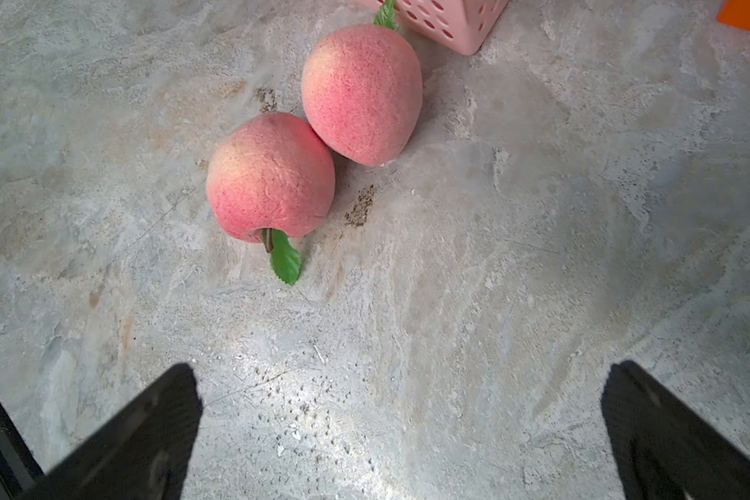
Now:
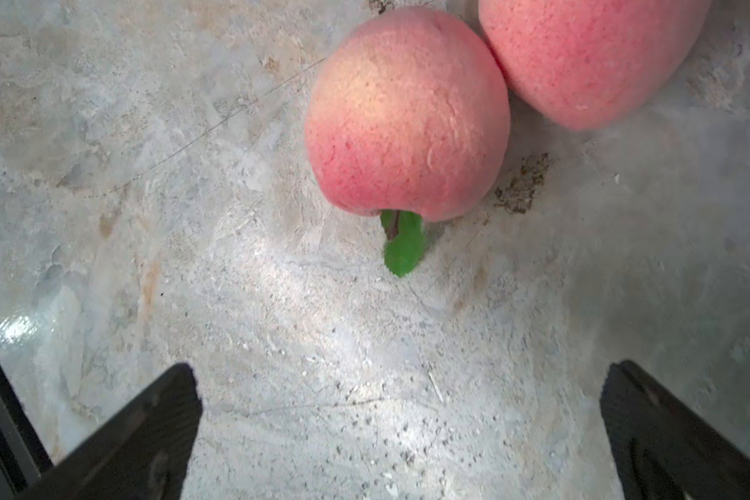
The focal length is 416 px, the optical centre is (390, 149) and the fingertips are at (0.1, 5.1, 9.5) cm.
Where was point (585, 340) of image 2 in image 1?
[404, 297]
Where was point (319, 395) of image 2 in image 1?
[245, 381]
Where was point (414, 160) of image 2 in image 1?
[258, 193]
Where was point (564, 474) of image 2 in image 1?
[401, 390]
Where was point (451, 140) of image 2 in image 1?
[277, 180]
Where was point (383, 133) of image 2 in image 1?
[239, 182]
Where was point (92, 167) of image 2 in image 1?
[83, 259]
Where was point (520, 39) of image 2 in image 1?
[315, 120]
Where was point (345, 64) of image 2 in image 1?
[221, 150]
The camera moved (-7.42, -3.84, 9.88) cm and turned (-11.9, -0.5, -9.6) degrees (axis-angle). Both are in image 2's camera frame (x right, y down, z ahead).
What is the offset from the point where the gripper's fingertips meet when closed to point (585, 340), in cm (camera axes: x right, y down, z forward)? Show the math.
Same point in image 1: (404, 297)
Lens distortion: small
Corrected for the turn = (404, 297) rotated by (11.9, 0.5, 9.6) degrees = (390, 206)
Parallax in x = 390 − 585 = -195 px
Pixels from centre = 390 − 390 = 0 px
Depth = (focal length × move right − pixels from centre × move ahead) / parallax = (416 × (-7.42) − 0 × 9.88) / (-195) = (-3086.72 − 0) / (-195) = -3086.72 / (-195) = 15.8 cm
Right of the camera ≈ 7.4 cm
Down from the camera ≈ 6.8 cm
Offset = (right, down, depth) − fingertips = (7.4, 6.8, 15.8) − (0.1, 5.1, 9.5) = (7.3, 1.7, 6.3) cm
Would the fingertips close on that exact spot? no
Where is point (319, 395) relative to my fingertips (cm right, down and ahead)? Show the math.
Same point in image 1: (245, 381)
Lens distortion: small
Corrected for the turn = (245, 381) rotated by (11.9, 0.5, 9.6) degrees = (234, 254)
Parallax in y = 254 − 395 = -141 px
Pixels from centre = 254 − 149 = 105 px
Depth = (focal length × move down − pixels from centre × move ahead) / parallax = (416 × (-3.84) − 105 × 9.88) / (-141) = (-1597.44 − 1037.4) / (-141) = -2634.84 / (-141) = 18.7 cm
Right of the camera ≈ -3.2 cm
Down from the camera ≈ 10.4 cm
Offset = (right, down, depth) − fingertips = (-3.2, 10.4, 18.7) − (0.1, 5.1, 9.5) = (-3.3, 5.3, 9.2) cm
Would the fingertips close on that exact spot? no
